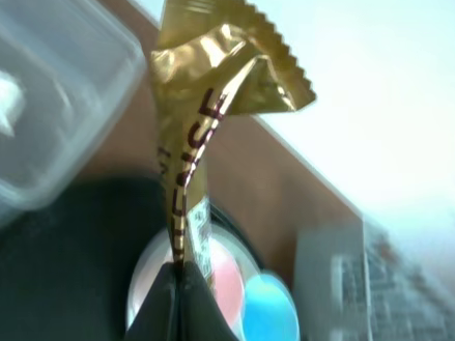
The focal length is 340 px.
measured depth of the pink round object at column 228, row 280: 27.8 cm
